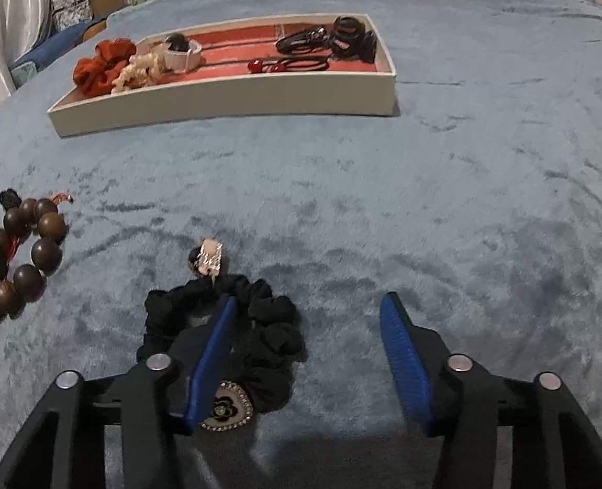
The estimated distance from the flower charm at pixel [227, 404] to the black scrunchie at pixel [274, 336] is 3.1 centimetres.
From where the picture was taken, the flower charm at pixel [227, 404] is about 10.4 centimetres away.
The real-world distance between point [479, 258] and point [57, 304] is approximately 22.0 centimetres.
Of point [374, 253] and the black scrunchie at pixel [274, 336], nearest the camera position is the black scrunchie at pixel [274, 336].
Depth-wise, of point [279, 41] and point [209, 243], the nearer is point [209, 243].
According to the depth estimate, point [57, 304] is 13.6 centimetres from the camera.
